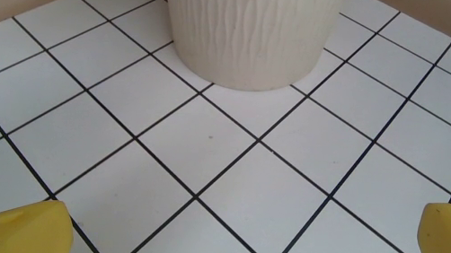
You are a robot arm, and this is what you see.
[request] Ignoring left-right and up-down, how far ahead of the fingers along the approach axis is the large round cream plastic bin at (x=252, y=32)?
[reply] 303 mm.
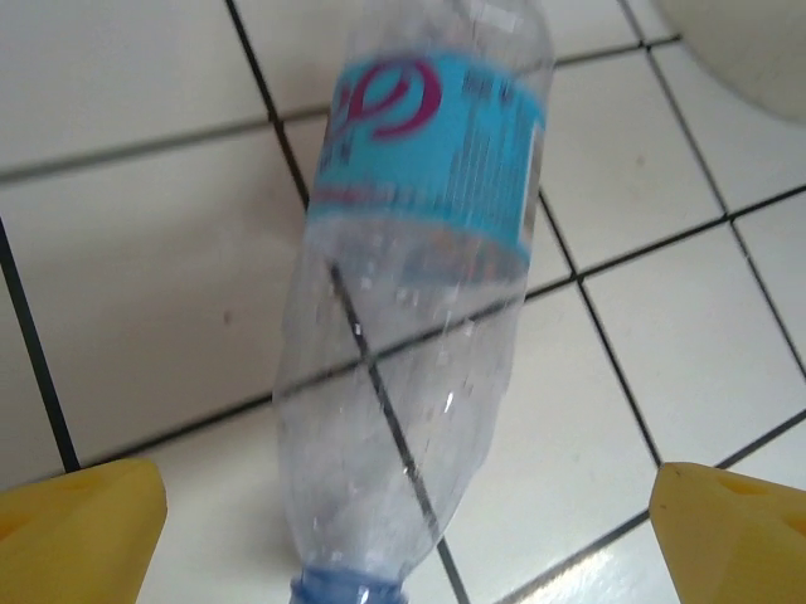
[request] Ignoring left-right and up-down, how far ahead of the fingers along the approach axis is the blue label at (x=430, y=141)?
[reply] 65 mm.
